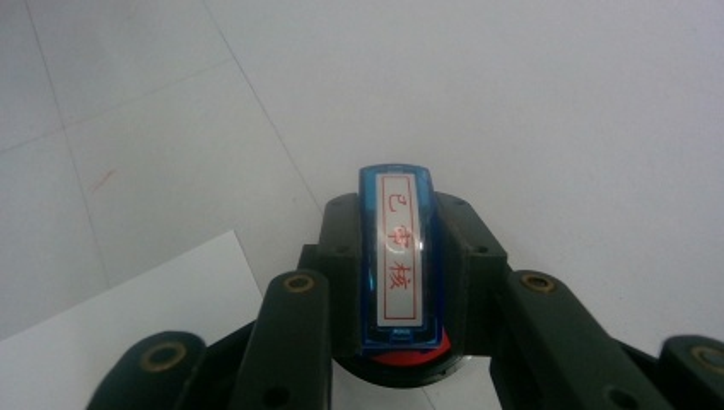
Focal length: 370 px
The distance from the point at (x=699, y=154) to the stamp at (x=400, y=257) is 18 cm.
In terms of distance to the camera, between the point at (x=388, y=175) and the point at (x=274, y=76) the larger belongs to the point at (x=274, y=76).
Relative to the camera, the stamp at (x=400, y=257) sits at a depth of 9 cm.
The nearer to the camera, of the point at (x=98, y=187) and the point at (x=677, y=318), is the point at (x=677, y=318).
